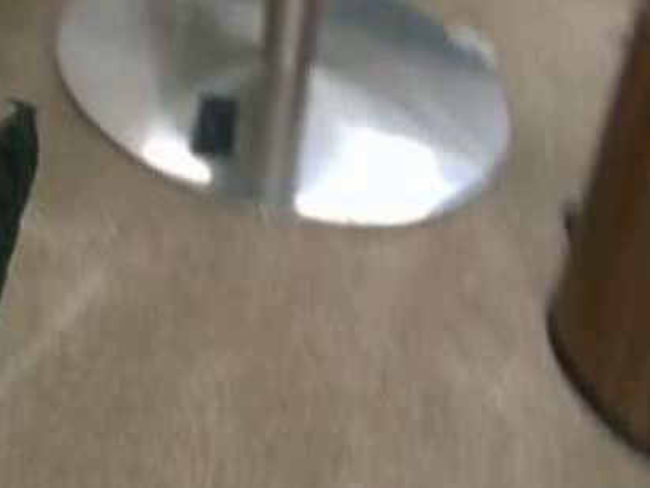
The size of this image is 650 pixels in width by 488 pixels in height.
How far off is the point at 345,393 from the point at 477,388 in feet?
0.347

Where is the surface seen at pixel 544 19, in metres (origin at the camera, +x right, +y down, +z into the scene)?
(0.337, -0.260, 1.180)

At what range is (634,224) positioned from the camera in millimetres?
543

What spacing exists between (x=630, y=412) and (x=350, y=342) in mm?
209

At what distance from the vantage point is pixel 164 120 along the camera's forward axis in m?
0.780

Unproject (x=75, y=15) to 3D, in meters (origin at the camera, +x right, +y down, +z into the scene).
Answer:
(-0.300, -0.206, 0.899)

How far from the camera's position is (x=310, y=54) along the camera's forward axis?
3.037 feet

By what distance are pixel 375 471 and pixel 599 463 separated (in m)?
0.169

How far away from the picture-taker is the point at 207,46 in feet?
2.972

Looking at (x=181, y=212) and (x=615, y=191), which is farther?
(x=181, y=212)

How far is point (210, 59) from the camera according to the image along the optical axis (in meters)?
0.889

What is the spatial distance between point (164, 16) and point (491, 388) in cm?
54.6

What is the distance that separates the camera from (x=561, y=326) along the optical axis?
63.8cm

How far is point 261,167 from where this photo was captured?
29.64 inches

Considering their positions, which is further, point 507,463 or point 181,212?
point 181,212

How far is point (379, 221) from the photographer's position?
73.1 centimetres

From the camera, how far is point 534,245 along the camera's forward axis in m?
0.758

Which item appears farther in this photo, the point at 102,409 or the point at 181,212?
the point at 181,212

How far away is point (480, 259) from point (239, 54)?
35.4 centimetres

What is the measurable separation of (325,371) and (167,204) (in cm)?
20.2

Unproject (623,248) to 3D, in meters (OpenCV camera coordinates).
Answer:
(0.210, 0.001, 0.555)
